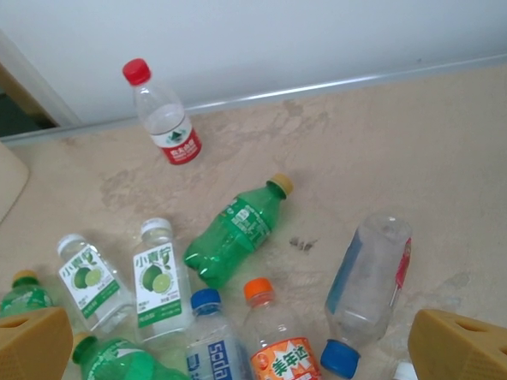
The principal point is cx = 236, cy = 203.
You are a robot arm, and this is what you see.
Estimate the camera-relative 3D coordinates of the orange label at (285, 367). Units: cm. Axes: x right, y down, z forward. (4.1, 13.8, 28.2)
